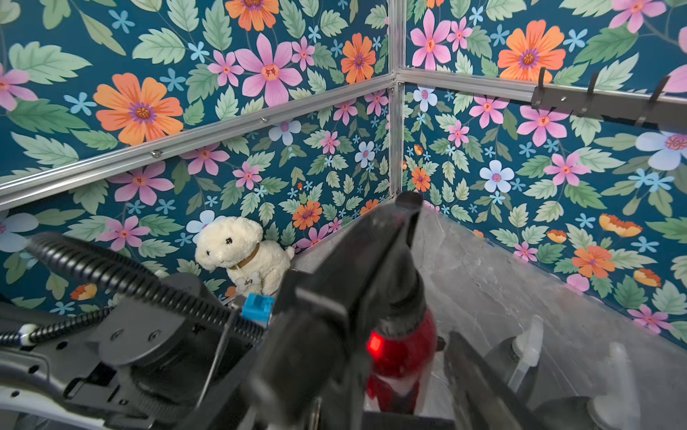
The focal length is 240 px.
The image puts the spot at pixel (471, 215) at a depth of 29.2 inches.
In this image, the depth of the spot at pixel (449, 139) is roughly 27.5 inches.
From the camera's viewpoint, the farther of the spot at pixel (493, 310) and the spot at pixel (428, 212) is the spot at pixel (428, 212).
